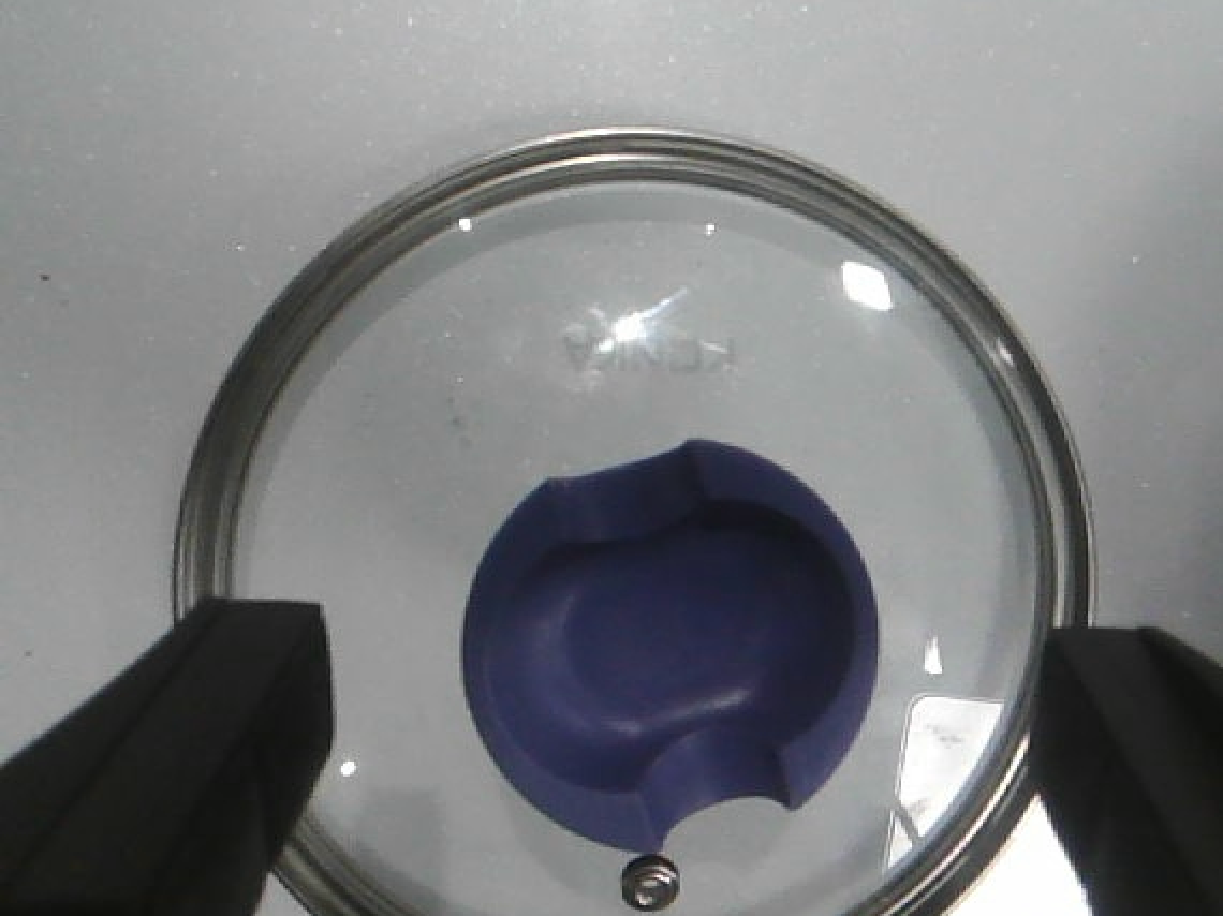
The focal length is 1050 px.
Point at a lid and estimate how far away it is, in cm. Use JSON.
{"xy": [636, 558], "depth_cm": 16.0}
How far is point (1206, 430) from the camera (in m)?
0.222
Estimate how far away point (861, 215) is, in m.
0.214
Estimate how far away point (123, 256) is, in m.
0.203
